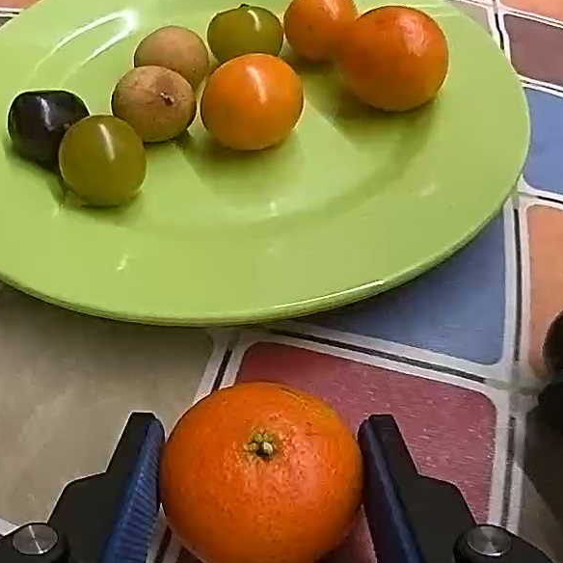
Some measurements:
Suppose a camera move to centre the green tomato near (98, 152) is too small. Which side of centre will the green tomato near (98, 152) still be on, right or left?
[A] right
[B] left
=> B
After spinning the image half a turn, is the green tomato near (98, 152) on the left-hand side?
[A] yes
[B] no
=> B
